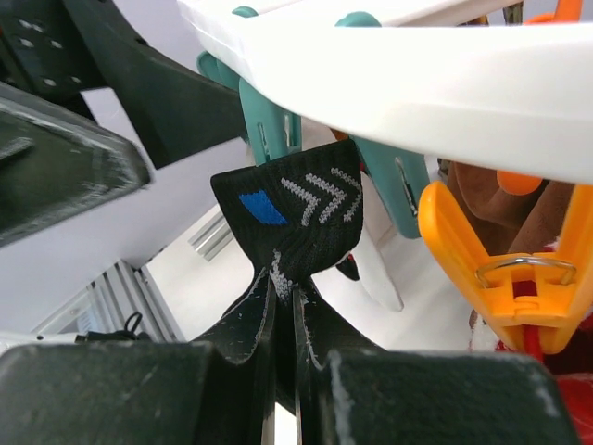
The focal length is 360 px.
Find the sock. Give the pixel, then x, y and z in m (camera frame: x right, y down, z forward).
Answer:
(296, 217), at (0.000, -0.003, 0.123)

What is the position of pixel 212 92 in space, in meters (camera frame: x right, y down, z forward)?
(-0.040, -0.064, 0.174)

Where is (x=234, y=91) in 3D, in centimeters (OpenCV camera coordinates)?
(-2.9, -6.4, 17.2)

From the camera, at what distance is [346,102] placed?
2.83 inches

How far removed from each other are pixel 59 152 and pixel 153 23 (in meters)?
0.589

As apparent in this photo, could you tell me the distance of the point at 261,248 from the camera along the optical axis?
12.5cm

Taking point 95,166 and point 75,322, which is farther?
point 75,322

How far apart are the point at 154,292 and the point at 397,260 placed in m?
0.446

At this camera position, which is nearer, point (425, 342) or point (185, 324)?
point (425, 342)

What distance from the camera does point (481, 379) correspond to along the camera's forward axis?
0.032m

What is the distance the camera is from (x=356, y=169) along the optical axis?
4.98 inches

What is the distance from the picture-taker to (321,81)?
76 mm

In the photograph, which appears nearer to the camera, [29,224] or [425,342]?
[29,224]

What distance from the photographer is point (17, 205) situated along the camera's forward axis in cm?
11.3

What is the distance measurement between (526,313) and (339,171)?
0.068 metres

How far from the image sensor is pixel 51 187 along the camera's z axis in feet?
0.356

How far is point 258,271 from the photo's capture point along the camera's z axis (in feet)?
0.418

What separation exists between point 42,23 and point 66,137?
0.361 feet

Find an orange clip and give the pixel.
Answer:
[514,268]
